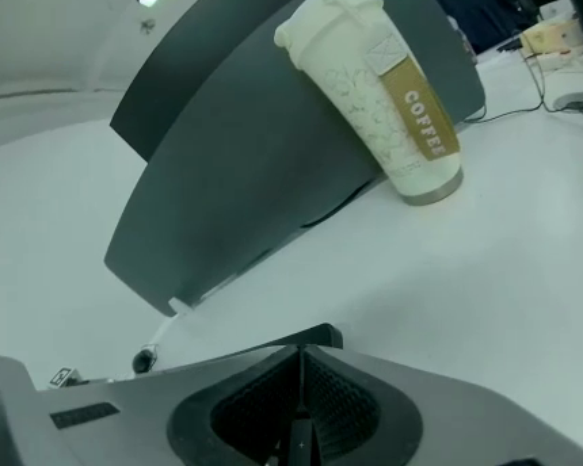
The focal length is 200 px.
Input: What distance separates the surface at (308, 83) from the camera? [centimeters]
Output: 21.7
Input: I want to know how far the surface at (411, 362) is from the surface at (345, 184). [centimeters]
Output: 23.8
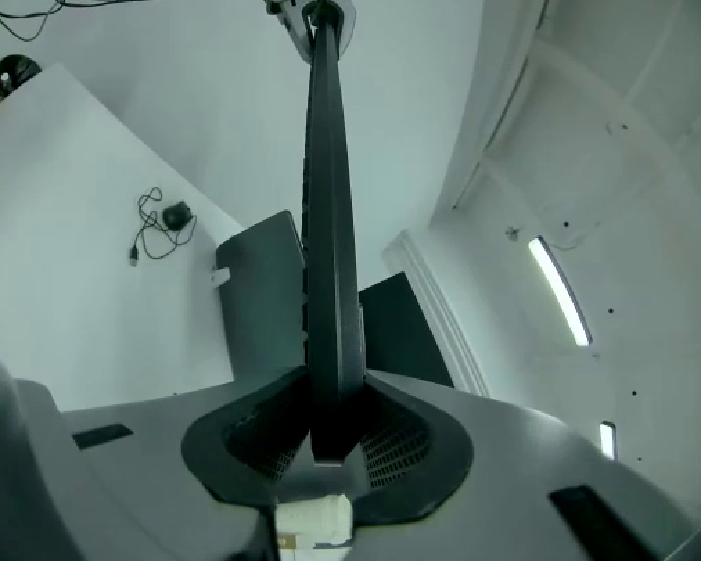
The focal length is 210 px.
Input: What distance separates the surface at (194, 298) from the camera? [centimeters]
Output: 40.7
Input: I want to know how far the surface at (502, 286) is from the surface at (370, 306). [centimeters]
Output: 338.3
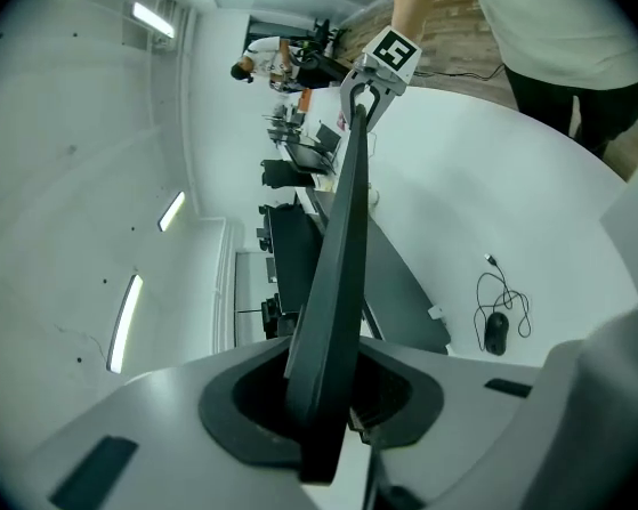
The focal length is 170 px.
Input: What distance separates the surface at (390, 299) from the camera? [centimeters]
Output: 48.0
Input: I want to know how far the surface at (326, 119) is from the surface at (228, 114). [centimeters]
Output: 313.5
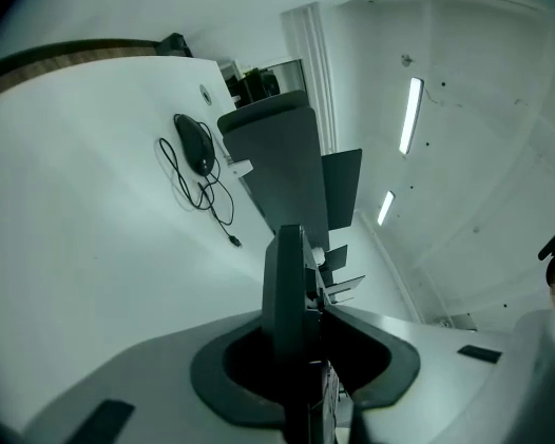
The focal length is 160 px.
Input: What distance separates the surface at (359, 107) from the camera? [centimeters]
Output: 267.4
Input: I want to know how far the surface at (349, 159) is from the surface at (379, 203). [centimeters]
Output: 474.4
